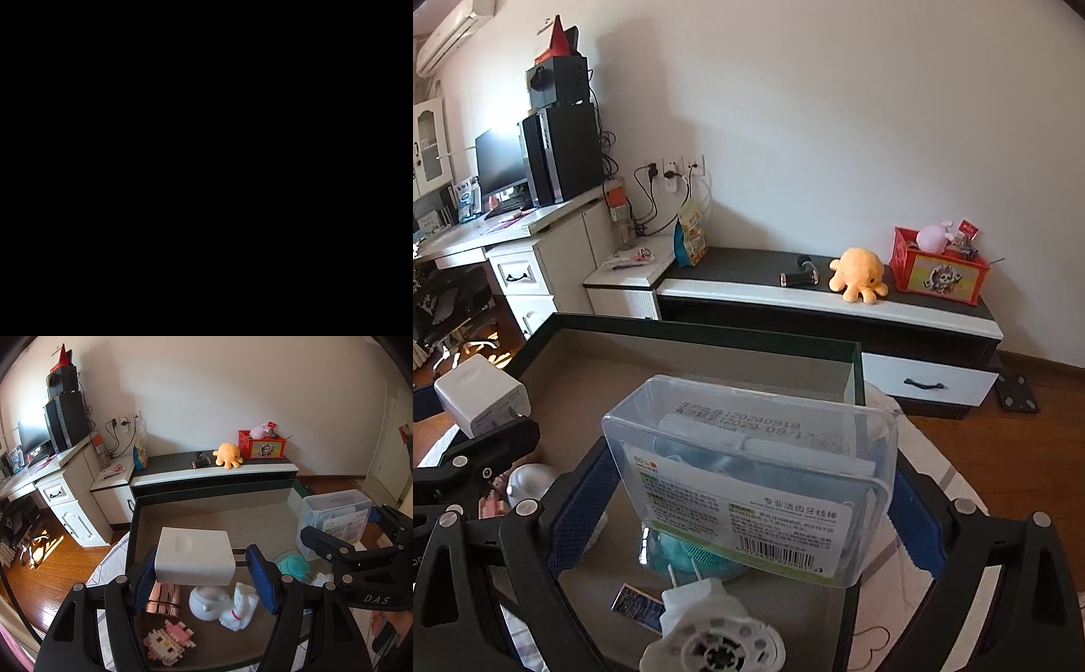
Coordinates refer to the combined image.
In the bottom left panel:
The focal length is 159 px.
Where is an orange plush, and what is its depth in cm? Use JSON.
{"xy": [228, 456], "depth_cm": 96.9}
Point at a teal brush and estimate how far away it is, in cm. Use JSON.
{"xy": [292, 566], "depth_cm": 16.3}
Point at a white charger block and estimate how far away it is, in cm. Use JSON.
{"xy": [195, 558], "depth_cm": 9.1}
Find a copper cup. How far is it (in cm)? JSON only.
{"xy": [162, 600], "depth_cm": 13.5}
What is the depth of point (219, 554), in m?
0.10
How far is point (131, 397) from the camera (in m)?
0.84
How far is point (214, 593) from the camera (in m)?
0.14
